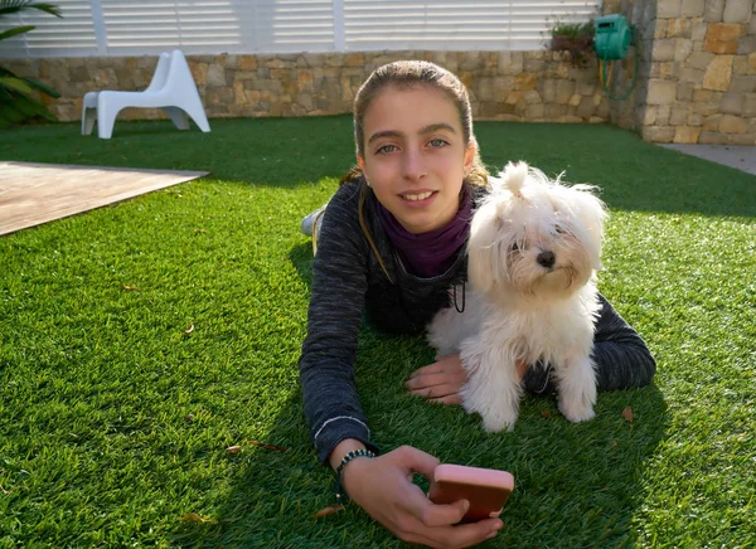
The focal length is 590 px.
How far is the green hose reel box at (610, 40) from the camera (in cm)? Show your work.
Edges: (612, 14), (612, 60)
True span: about 25.3 cm
Apparent span = 60 - 14 = 46 px
Depth = focal length * true span / apparent span = 590 * 25.3 / 46 = 324.5 cm
